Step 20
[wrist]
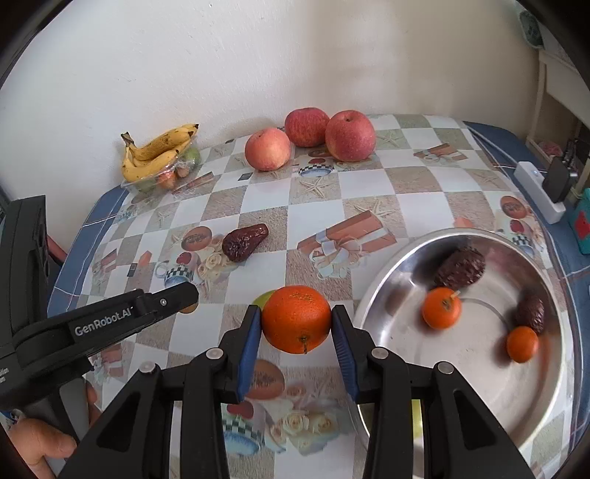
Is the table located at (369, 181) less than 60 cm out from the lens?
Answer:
yep
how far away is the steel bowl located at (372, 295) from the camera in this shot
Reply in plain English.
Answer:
The steel bowl located at (372, 295) is at a depth of 16.9 cm.
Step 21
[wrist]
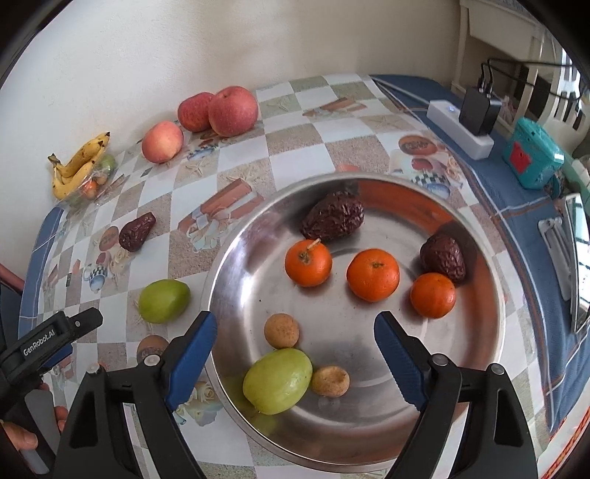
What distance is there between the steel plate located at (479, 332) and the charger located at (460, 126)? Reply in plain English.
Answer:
The distance from the steel plate located at (479, 332) to the charger located at (460, 126) is 27.0 cm.
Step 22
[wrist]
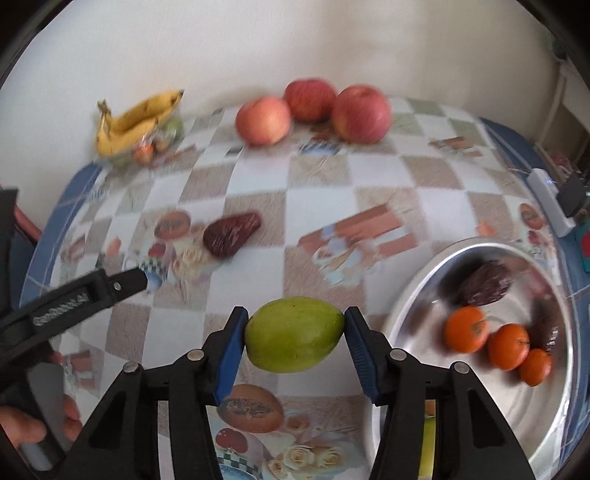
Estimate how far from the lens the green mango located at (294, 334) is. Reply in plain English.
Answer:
From the viewpoint of this photo, the green mango located at (294, 334) is 9.9 cm away.
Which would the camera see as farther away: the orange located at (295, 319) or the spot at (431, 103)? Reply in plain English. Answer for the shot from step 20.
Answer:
Of the orange located at (295, 319) and the spot at (431, 103), the more remote from the camera is the spot at (431, 103).
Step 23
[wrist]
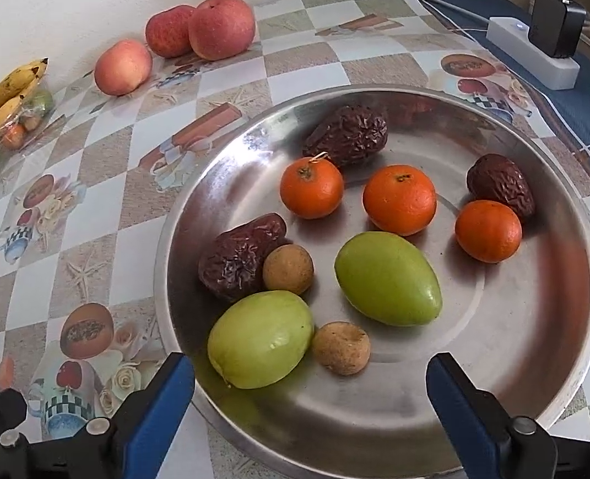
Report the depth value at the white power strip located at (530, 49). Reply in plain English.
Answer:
The white power strip located at (530, 49) appears at a camera distance of 24.5 cm.
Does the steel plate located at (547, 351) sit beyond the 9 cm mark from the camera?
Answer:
yep
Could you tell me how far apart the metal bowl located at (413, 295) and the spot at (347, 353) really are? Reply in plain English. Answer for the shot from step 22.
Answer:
The spot at (347, 353) lies at a distance from the metal bowl located at (413, 295) of about 6.4 cm.
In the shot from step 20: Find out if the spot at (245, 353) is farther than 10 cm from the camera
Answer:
nope
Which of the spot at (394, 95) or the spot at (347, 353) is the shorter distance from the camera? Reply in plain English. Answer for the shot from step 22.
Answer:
Between the spot at (394, 95) and the spot at (347, 353), the lens is nearest to the spot at (347, 353).
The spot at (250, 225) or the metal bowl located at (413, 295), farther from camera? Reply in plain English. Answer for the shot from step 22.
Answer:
Measured from the camera, the farther of the spot at (250, 225) and the metal bowl located at (413, 295) is the spot at (250, 225).
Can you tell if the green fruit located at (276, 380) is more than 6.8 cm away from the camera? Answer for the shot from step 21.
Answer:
yep
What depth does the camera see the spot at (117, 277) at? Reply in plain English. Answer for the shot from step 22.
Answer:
The camera is separated from the spot at (117, 277) by 11.7 cm.
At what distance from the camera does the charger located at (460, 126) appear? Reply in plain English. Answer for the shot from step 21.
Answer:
Seen from the camera, the charger located at (460, 126) lies at a depth of 21.6 cm.
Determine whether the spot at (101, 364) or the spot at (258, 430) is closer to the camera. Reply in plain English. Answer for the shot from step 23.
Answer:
Of the two, the spot at (101, 364) and the spot at (258, 430), the one nearest the camera is the spot at (258, 430).
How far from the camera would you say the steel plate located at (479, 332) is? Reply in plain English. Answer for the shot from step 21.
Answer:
The distance from the camera to the steel plate located at (479, 332) is 12.6 cm.
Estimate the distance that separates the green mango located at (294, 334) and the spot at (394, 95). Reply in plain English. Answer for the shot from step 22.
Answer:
The direct distance between the green mango located at (294, 334) and the spot at (394, 95) works out to 43.2 cm.
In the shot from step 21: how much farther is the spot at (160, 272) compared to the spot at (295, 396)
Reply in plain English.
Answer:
The extra depth of the spot at (160, 272) over the spot at (295, 396) is 9.3 cm.
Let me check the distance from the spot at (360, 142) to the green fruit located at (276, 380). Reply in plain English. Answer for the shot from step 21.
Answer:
The real-world distance between the spot at (360, 142) and the green fruit located at (276, 380) is approximately 25.6 cm.
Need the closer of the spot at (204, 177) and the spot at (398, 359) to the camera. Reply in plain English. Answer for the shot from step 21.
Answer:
Looking at the spot at (204, 177) and the spot at (398, 359), what sits nearer the lens is the spot at (398, 359).
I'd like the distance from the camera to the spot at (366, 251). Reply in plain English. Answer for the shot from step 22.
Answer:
Relative to the camera, the spot at (366, 251) sits at a depth of 18.6 cm.
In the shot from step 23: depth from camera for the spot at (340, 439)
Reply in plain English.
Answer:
The z-distance from the camera to the spot at (340, 439) is 12.7 cm.
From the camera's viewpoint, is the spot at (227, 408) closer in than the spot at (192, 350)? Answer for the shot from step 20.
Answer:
yep
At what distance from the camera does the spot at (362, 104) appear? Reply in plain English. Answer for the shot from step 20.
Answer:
Measured from the camera, the spot at (362, 104) is 37.2 cm away.
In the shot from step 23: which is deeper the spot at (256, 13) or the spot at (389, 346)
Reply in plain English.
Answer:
Of the spot at (256, 13) and the spot at (389, 346), the more distant from the viewpoint is the spot at (256, 13).
